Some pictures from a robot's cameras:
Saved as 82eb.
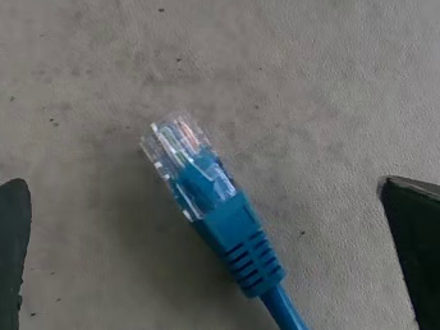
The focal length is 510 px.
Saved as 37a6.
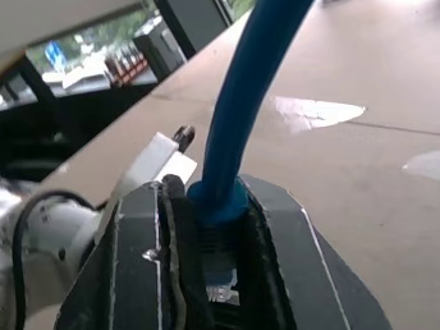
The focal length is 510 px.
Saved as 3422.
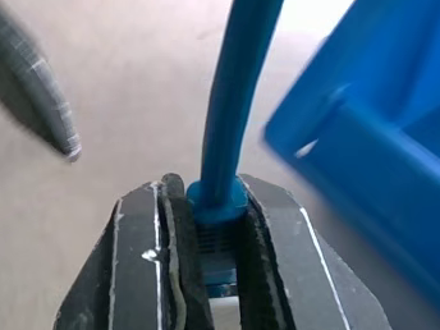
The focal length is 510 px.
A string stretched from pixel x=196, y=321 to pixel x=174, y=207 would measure 0.9 inches.
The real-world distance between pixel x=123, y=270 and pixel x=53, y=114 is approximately 4.0 inches.
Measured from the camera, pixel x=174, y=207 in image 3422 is 3.3 inches away.
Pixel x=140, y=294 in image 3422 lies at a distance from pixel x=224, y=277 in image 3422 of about 1.1 inches.
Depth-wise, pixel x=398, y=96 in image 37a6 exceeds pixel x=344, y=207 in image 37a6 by 3.0 inches.
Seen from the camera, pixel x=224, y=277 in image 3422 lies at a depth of 3.6 inches.
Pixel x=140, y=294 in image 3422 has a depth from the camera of 2.5 inches.
